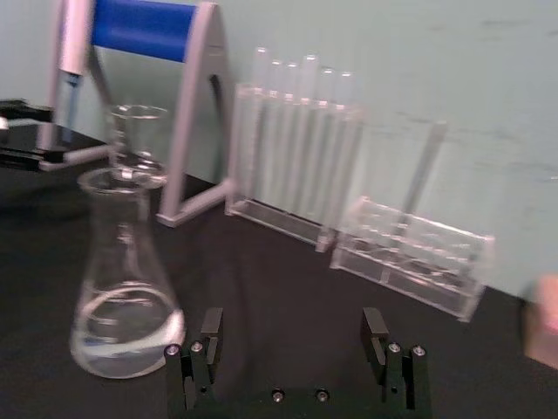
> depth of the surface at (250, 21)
Around 47.4 centimeters.
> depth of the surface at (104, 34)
Around 47.9 centimeters.
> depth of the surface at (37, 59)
Around 76.2 centimeters.
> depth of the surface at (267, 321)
Around 33.0 centimeters.
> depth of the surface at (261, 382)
Around 27.1 centimeters.
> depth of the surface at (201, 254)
Around 41.2 centimeters.
